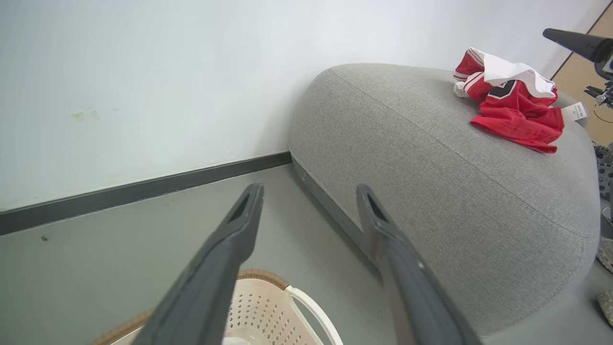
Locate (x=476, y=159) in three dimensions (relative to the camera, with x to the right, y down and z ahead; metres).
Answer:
(0.237, -0.034, 0.323)

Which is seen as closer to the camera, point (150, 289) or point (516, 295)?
point (516, 295)

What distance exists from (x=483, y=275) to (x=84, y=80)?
2.049 feet

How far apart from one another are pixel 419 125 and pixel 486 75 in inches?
5.50

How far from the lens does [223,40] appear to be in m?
0.386

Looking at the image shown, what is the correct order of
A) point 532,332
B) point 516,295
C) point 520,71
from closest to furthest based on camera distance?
point 516,295 < point 520,71 < point 532,332

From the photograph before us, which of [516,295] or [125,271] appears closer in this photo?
[516,295]

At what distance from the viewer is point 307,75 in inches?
20.97

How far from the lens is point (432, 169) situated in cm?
34.3

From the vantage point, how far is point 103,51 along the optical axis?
30.5 cm

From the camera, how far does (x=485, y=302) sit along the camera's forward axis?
31.7 cm

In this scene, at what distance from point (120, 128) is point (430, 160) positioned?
0.510 metres

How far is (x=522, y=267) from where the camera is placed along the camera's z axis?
0.930ft

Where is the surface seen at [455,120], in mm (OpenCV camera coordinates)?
(237, -101, 370)

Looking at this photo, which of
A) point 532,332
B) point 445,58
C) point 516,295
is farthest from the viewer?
point 445,58

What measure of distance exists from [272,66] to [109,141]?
32.8 centimetres

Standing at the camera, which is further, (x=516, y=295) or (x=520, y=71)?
(x=520, y=71)

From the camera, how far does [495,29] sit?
2.691ft

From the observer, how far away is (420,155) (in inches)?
13.89

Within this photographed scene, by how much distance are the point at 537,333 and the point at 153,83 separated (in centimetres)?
97.3

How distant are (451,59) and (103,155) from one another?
40.71 inches

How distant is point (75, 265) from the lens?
36.0 centimetres

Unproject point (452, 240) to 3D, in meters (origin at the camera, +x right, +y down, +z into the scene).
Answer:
(0.208, 0.083, 0.332)
